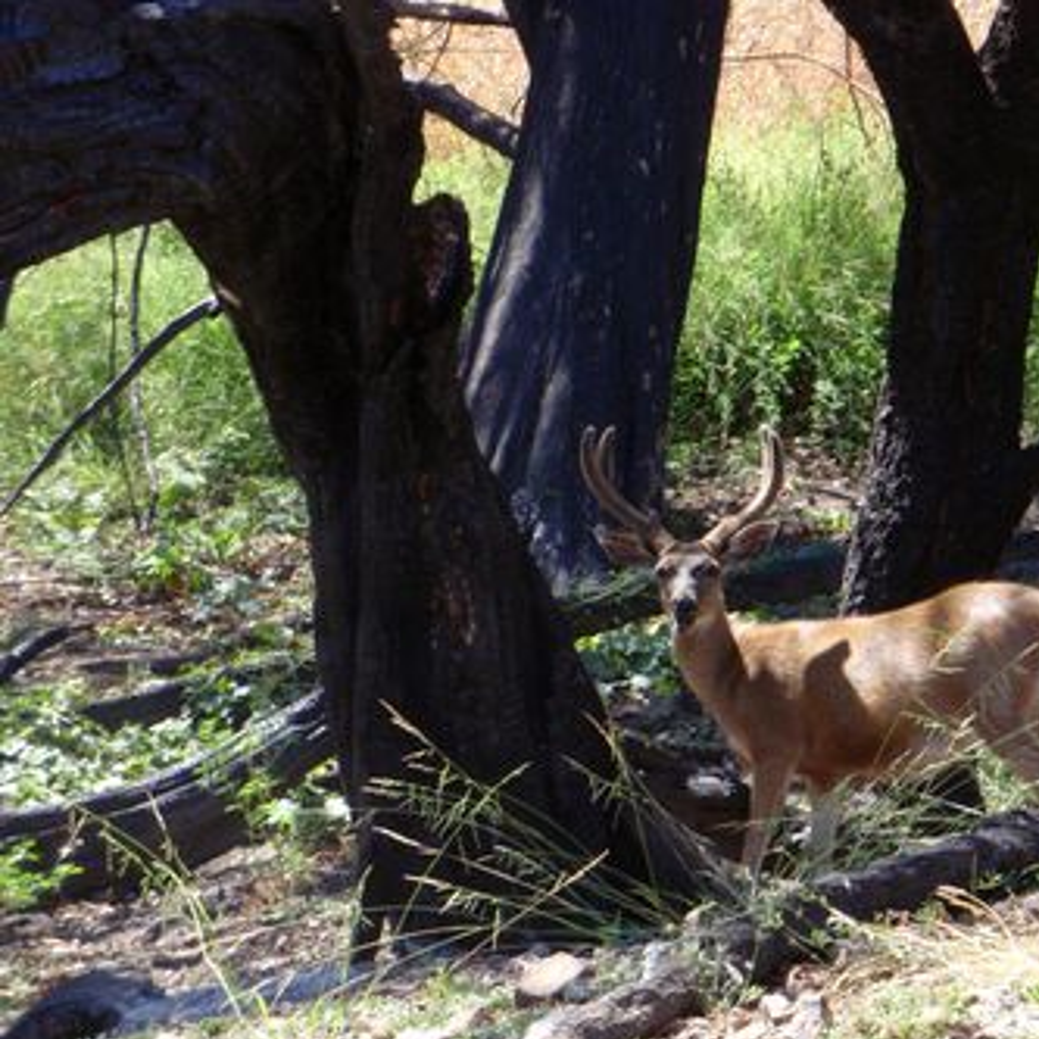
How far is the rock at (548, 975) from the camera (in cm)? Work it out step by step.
Opposite edges: (513, 985), (592, 969)
Physical size ≈ 18.7 cm
Apparent size = √((592 − 513)² + (985 − 969)²) = 81 px
Focal length ≈ 5410 px
Distance = focal length × physical size ÷ apparent size = 5410 × 18.7 ÷ 81 = 1249.0 cm
